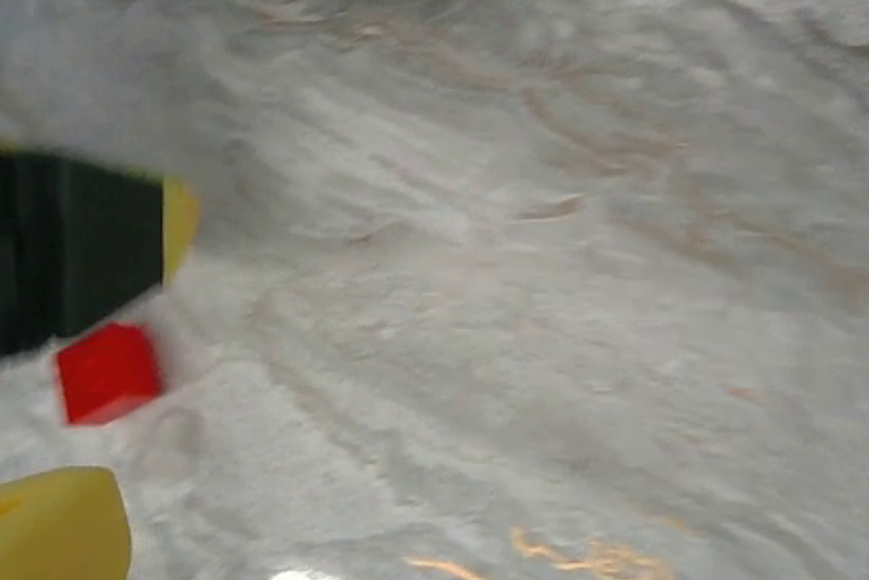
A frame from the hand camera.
> By how much should the gripper move forward to bring its tips level with the red lego at (106,370) (cm)?
19.8 cm forward.
> Which way should I jog the tool to line it up with the red lego at (106,370), left or right?
Easy: left.
